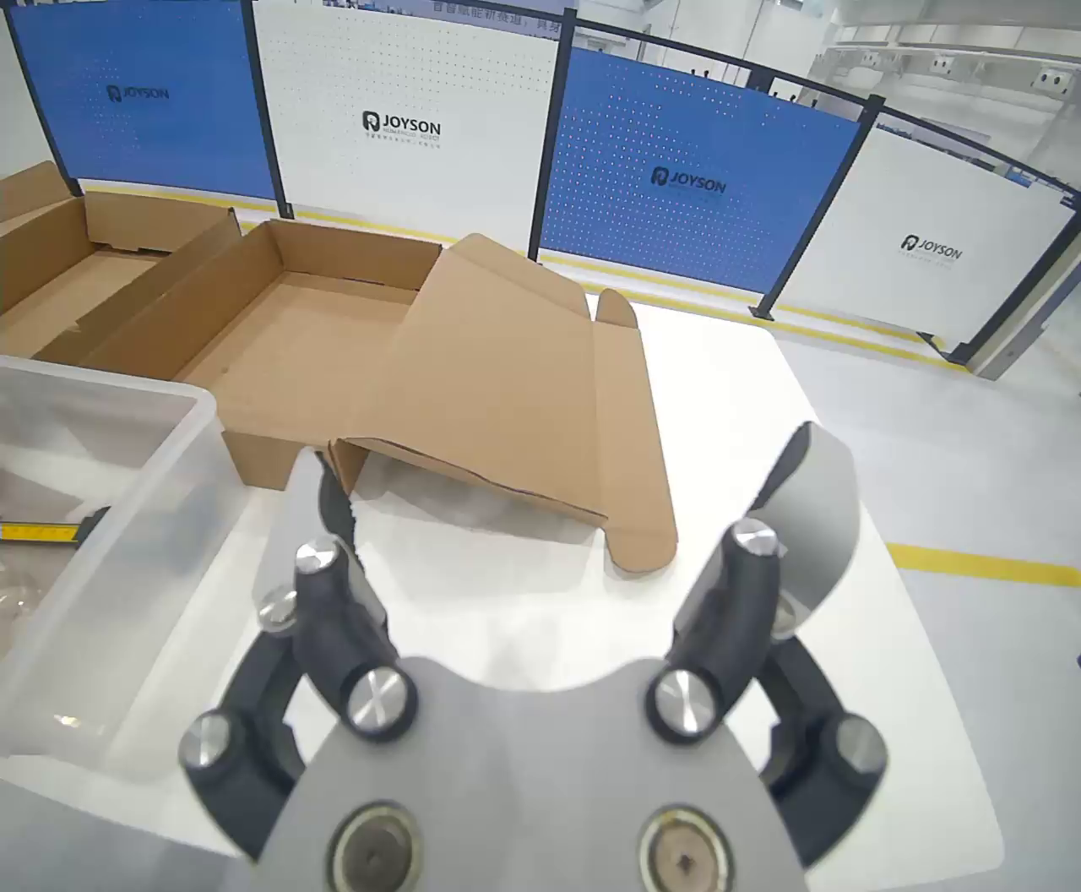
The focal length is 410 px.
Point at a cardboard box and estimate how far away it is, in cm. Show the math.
Pixel: (470, 363)
Opposite edges: (145, 309), (655, 426)
Size in pixels = √((655 − 145)² + (426 − 309)²) = 523 px
Physical size ≈ 48.1 cm
Depth = focal length × physical size / size in pixels = 410 × 48.1 / 523 = 37.7 cm
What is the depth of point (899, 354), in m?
2.353
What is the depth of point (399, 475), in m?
0.331
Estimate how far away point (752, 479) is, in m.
0.390
